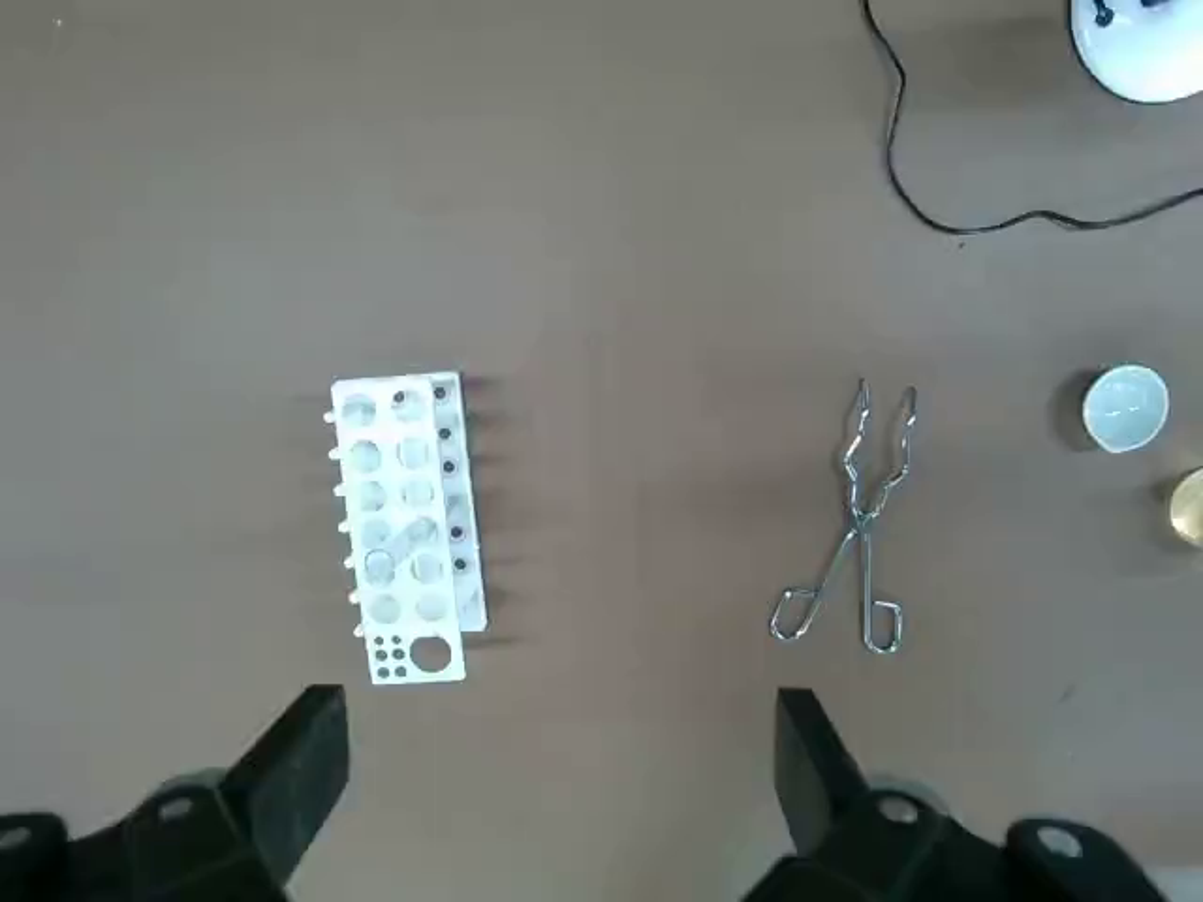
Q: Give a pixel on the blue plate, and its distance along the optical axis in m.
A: I can't spot any blue plate.
